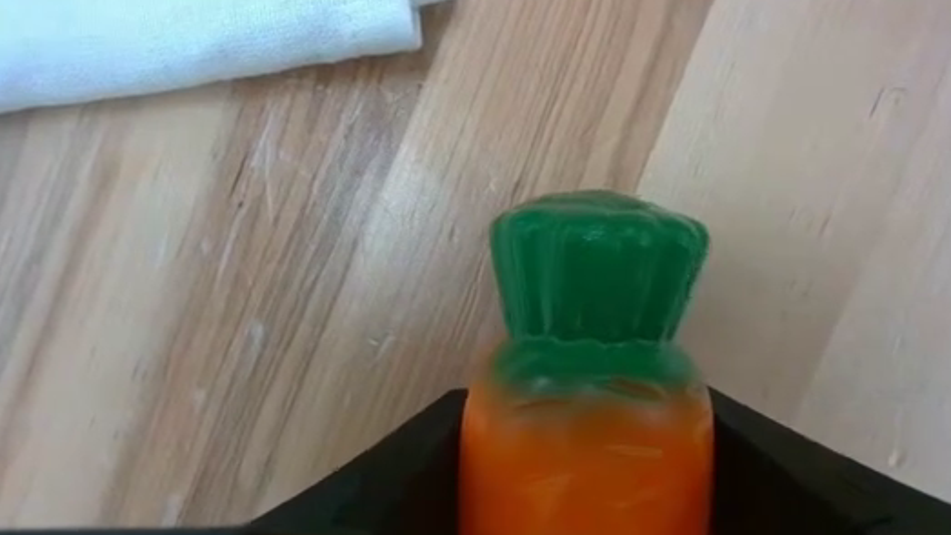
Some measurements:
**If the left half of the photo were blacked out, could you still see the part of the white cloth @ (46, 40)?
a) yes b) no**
b

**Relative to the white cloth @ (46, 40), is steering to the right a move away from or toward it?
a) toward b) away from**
b

